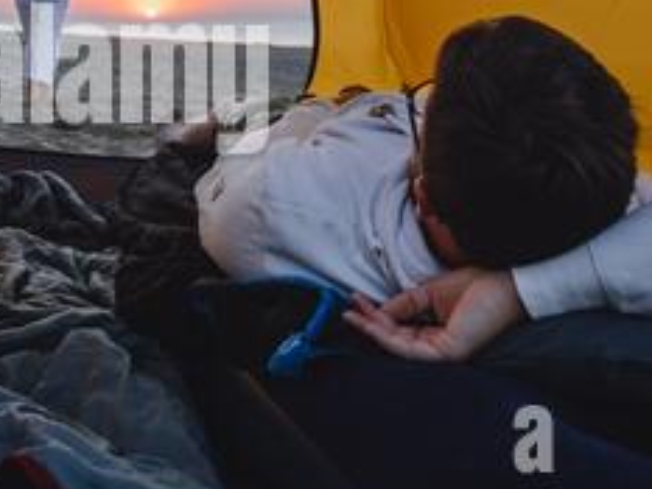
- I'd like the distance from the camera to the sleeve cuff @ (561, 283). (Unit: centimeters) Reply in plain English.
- From the viewpoint of this photo, the sleeve cuff @ (561, 283) is 172.4 centimeters away.
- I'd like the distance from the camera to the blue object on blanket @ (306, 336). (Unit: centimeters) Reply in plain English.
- From the viewpoint of this photo, the blue object on blanket @ (306, 336) is 175.6 centimeters away.
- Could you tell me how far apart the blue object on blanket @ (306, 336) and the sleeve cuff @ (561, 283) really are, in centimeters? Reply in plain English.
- Going straight from the blue object on blanket @ (306, 336) to the sleeve cuff @ (561, 283) covers 27.4 centimeters.
